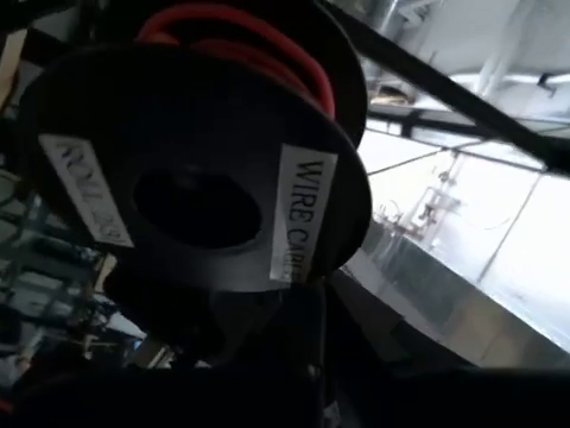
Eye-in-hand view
Query: dist the spot at x=215, y=161 to the spot at x=83, y=215 in m?
Result: Around 0.047 meters.
Query: how far away is the spot at x=215, y=161 from the camera in this shot
(Unit: m)
Result: Around 0.096 meters.
Query: Need depth of the spot at x=83, y=215 from the camera. (Unit: m)
Result: Around 0.112 meters.
Query: Let me check the distance from the spot at x=77, y=207 to the spot at x=220, y=128. (Unit: m)
Result: Around 0.054 meters.
Query: For the spot at x=241, y=119 and the spot at x=489, y=124, which is farther from the camera?
Result: The spot at x=489, y=124.
